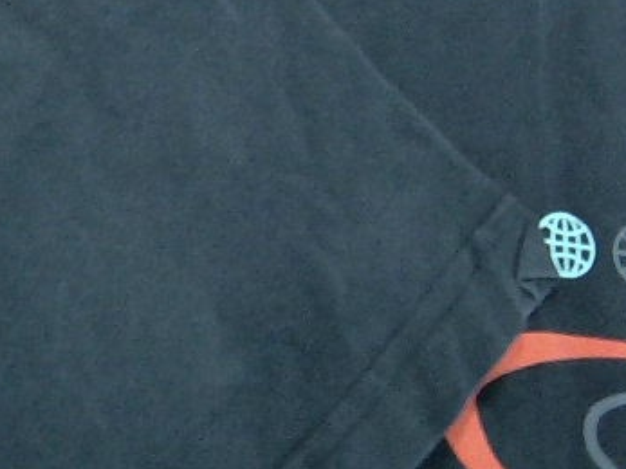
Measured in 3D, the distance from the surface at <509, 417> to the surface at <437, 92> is 90 mm.
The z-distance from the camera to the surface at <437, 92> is 235 mm.
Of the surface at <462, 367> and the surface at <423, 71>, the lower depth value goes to the surface at <462, 367>.
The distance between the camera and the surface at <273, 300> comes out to 189 mm.
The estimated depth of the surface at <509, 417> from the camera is 201 mm.
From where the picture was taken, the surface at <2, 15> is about 201 mm away.
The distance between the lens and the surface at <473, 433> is 196 mm.
